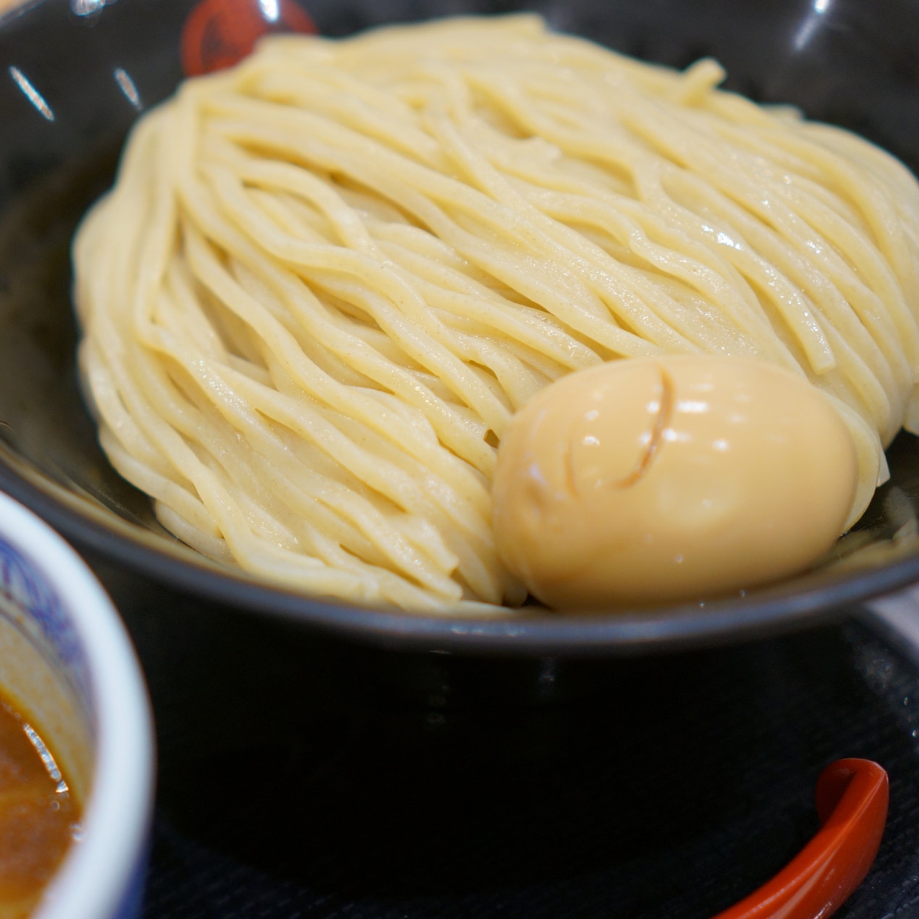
Is the marinated egg at [670, 480] more than 0.02 meters in width? yep
Before I go further, how long is the marinated egg at [670, 480]? Round it. 0.05 meters
